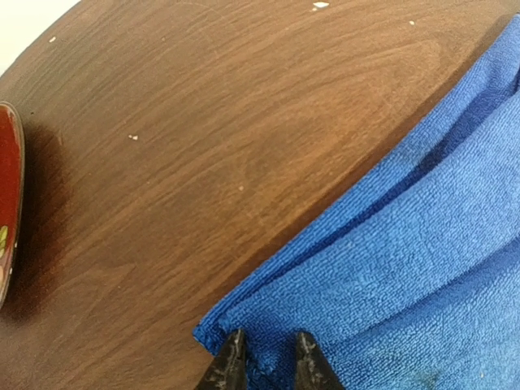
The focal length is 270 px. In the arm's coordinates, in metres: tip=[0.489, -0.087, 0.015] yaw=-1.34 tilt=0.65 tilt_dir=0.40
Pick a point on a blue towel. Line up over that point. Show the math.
Blue towel: pixel (401, 279)
Spot straight below the gripper: (270, 345)
Offset right in the picture ≈ 0.049 m
Offset up in the picture ≈ 0.023 m
Picture right, in the arm's axes = (cos(yaw), sin(yaw)) = (cos(-1.34), sin(-1.34)) = (0.229, -0.973)
Picture up, in the arm's axes = (-sin(yaw), cos(yaw)) = (0.973, 0.229)
Move = offset right × picture right + offset up × picture up = 0.049 × (0.229, -0.973) + 0.023 × (0.973, 0.229) = (0.034, -0.042) m
New position = tip + move = (0.489, -0.087) + (0.034, -0.042) = (0.523, -0.129) m
Distance to move = √(0.034² + (-0.042)²) = 0.054 m
Lined up before moving (within 0.02 m)? 0.054 ≥ 0.02, so no
